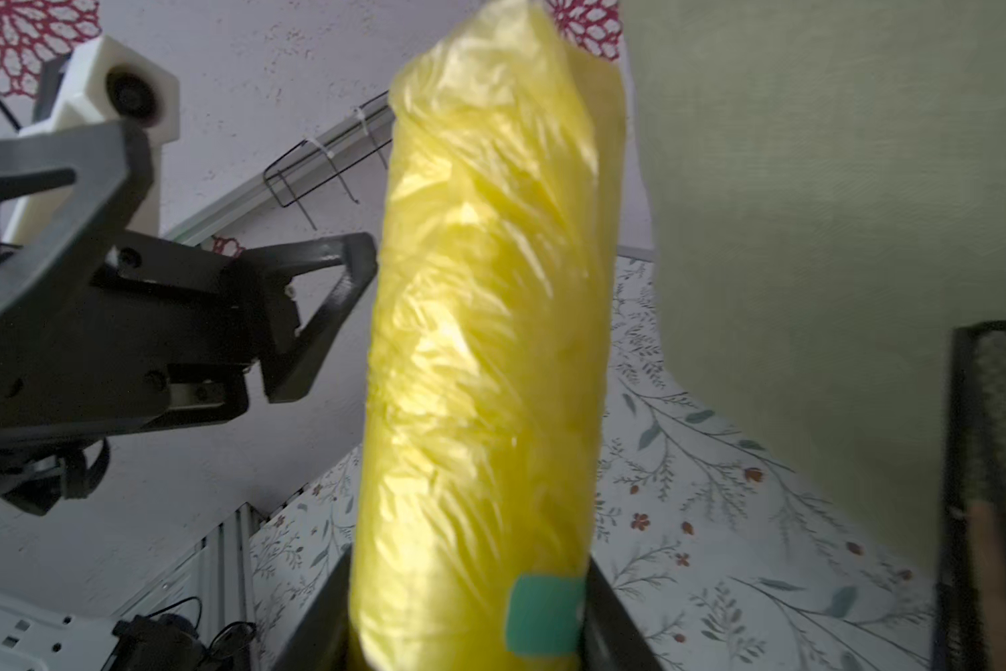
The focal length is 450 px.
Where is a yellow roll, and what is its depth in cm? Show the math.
Position in the image: (497, 253)
Edge pixels: (371, 349), (605, 369)
Span in the image = sqrt((605 - 371)^2 + (369 - 349)^2) = 235 px
Actual span ≈ 4.5 cm
Depth = focal length * actual span / span in the image = 450 * 4.5 / 235 = 8.6 cm
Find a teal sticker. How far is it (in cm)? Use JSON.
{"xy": [546, 599], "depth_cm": 7.4}
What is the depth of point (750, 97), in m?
0.259
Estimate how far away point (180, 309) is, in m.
0.164
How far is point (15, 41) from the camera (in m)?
0.484
